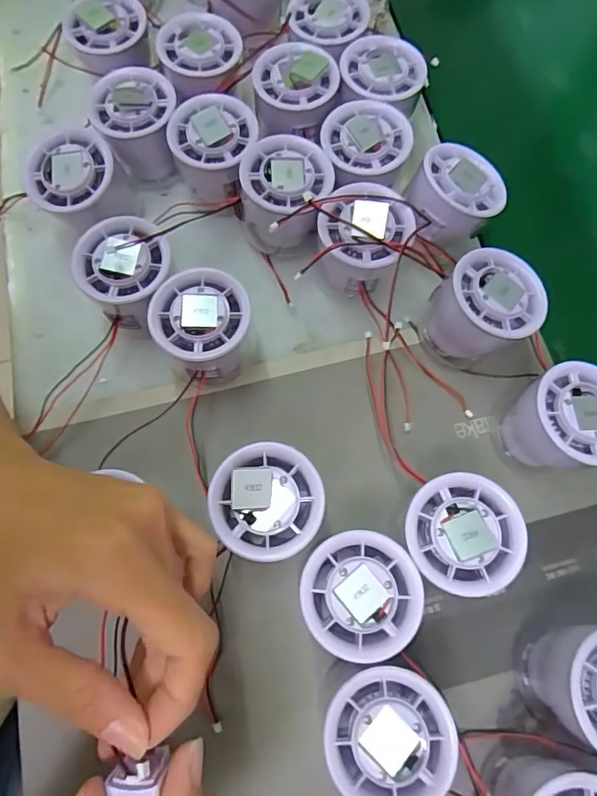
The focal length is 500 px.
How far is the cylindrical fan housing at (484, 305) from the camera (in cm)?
30.7
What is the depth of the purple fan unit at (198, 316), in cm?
30.2
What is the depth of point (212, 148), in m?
0.310
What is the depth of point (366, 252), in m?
0.289
